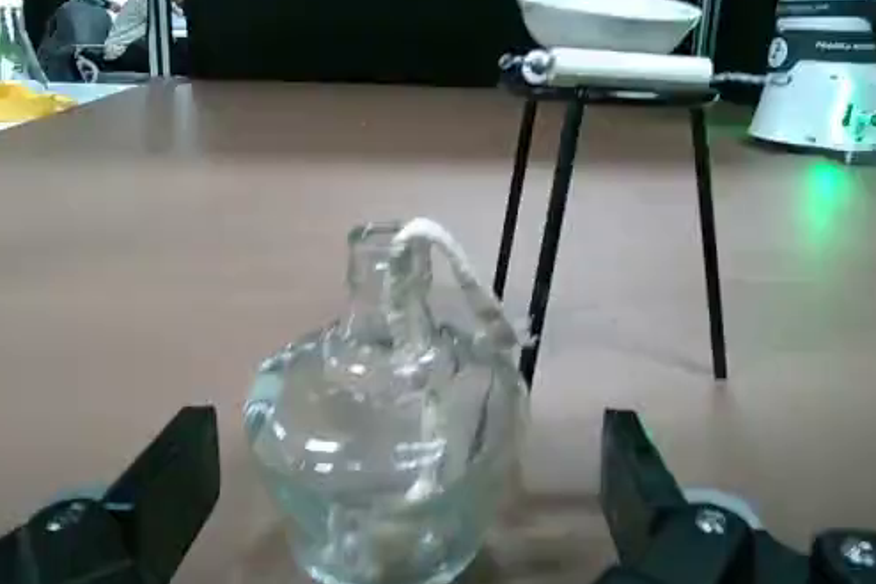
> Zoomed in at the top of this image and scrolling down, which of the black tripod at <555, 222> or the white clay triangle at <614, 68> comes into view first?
the white clay triangle
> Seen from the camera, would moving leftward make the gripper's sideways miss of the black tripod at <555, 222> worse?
yes
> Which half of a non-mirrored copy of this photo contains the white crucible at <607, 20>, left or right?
right
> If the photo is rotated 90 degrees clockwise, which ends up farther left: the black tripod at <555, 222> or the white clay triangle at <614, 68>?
the black tripod
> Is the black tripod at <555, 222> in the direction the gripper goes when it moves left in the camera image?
no
